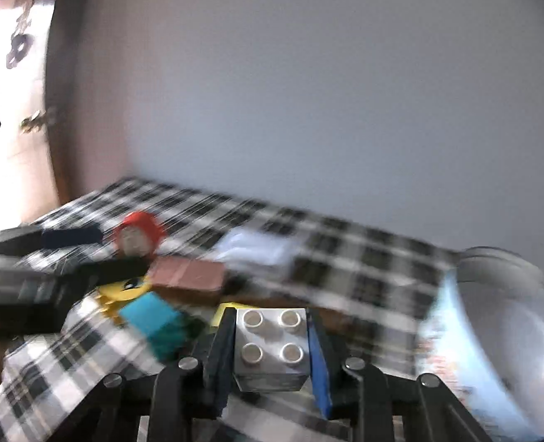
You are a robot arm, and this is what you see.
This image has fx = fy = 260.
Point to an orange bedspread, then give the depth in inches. Not visible
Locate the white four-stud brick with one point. (270,349)
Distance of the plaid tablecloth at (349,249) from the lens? 12.6 inches
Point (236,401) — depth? 5.3 inches
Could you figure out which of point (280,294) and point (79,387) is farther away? Point (280,294)
